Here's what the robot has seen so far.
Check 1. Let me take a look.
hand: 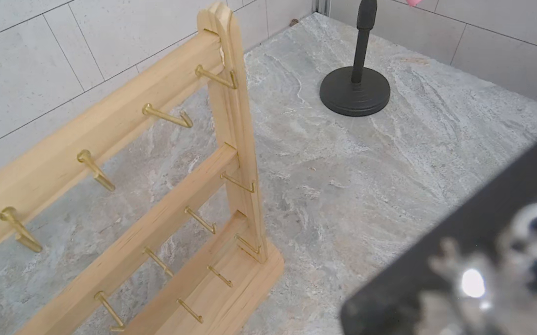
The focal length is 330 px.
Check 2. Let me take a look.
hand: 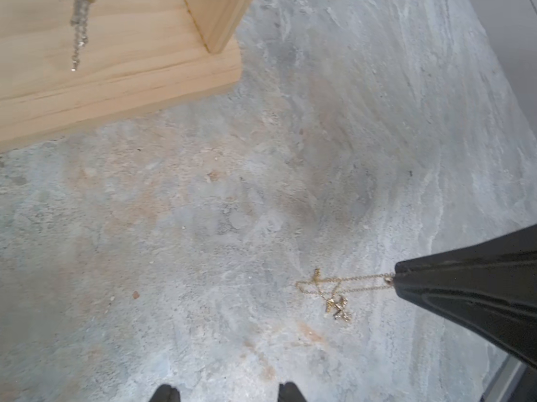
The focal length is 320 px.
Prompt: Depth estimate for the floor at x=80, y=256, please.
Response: 155 mm from the camera.

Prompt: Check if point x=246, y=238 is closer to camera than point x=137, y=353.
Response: No

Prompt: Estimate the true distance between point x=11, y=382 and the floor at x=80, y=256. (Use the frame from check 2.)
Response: roughly 58 mm

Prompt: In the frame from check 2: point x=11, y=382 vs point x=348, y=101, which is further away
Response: Point x=348, y=101, by depth.

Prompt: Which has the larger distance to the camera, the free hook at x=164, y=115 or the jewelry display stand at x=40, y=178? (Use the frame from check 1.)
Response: That's the free hook.

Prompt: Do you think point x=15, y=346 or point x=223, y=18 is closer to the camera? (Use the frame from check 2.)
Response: Closer: point x=15, y=346

